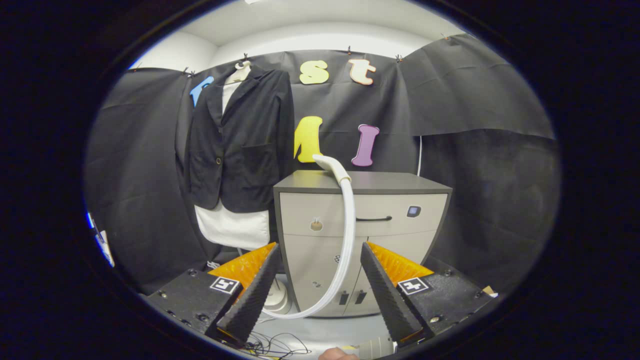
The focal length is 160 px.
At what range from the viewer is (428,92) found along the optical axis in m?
0.62

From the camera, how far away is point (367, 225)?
43.0cm

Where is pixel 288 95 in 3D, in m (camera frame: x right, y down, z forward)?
(-0.124, -0.368, 0.482)

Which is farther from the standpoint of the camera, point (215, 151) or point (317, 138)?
point (317, 138)

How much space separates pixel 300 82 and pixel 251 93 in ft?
1.79

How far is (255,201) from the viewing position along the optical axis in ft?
1.59

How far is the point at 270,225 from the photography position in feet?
1.67

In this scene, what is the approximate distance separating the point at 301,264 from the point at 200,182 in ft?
1.58

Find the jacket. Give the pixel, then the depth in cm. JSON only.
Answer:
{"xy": [240, 140], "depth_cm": 46.1}

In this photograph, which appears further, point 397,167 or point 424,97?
point 397,167

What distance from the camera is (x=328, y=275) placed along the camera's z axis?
0.48 meters

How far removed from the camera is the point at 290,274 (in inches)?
19.28

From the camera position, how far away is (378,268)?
97mm

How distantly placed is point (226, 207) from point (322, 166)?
1.211ft

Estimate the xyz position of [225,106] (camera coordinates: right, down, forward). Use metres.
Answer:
(-0.356, -0.331, 0.443)

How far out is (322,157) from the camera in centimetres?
56.1

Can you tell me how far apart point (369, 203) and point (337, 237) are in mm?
144

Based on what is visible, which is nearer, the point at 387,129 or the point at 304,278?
the point at 304,278

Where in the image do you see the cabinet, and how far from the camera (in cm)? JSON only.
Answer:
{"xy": [395, 200], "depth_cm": 41.0}
